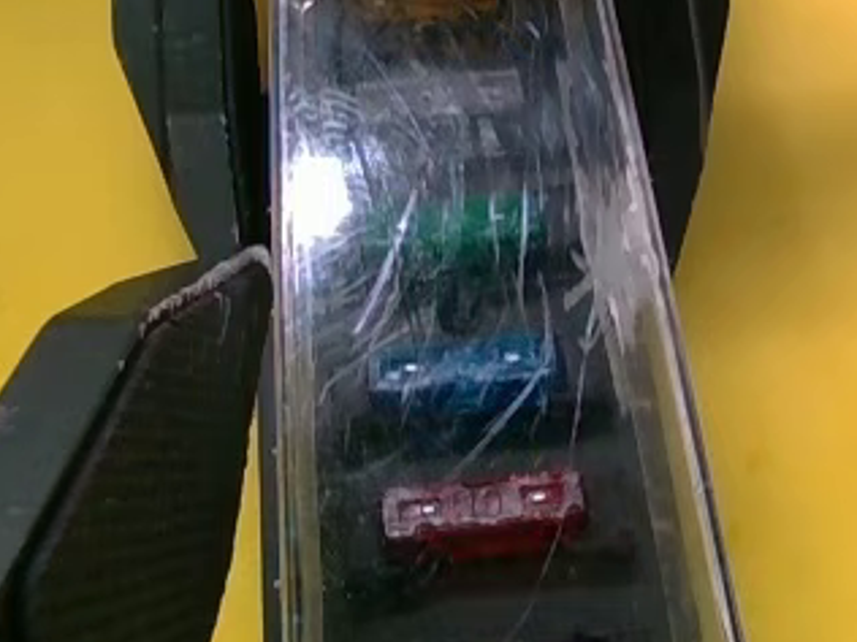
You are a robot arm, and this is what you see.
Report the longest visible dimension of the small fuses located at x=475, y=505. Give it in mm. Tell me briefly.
About 20 millimeters, I think.
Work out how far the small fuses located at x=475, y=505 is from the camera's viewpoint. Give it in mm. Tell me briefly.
Around 109 millimeters.
